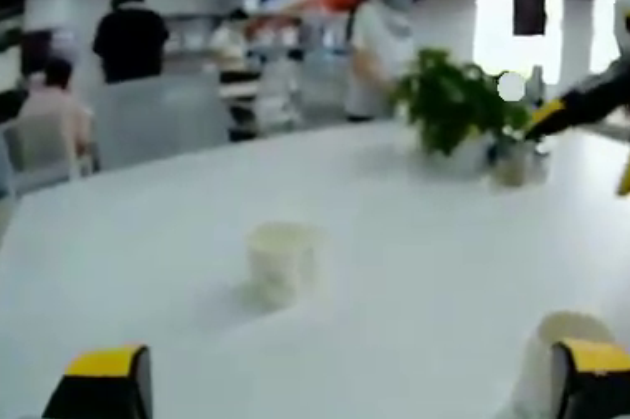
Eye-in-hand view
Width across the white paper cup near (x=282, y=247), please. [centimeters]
About 7.7 centimeters.
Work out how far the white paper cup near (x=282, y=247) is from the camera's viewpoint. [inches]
About 14.9 inches.
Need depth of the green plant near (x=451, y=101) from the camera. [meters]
About 0.727 meters.
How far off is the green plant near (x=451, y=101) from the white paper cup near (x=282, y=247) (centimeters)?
About 53.1 centimeters.
